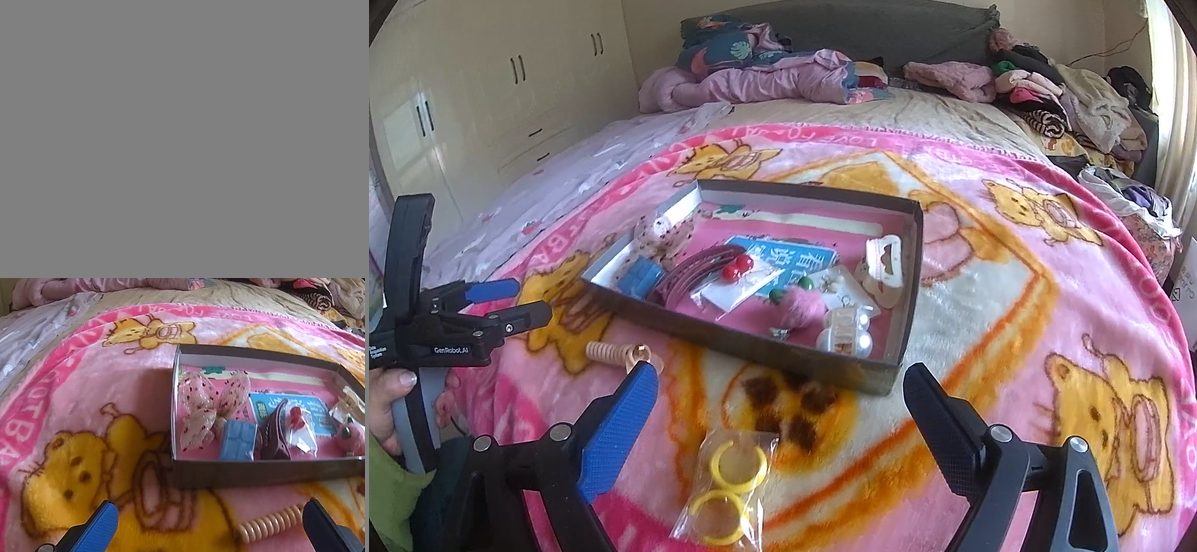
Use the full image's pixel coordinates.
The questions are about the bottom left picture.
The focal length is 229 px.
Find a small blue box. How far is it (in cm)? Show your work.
Location: (239, 440)
Endpoints: (221, 439), (255, 443)
Apparent span = √((255 − 221)² + (443 − 439)²) = 34 px
True span ≈ 3.1 cm
Depth = focal length × true span ÷ apparent span = 229 × 3.1 ÷ 34 = 20.9 cm
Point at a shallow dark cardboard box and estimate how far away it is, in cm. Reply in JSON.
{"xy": [283, 473], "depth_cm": 19.6}
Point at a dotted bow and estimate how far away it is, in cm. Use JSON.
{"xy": [209, 405], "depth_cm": 24.3}
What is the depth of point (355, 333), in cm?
122.9
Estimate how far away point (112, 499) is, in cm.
17.7
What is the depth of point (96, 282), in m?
0.895
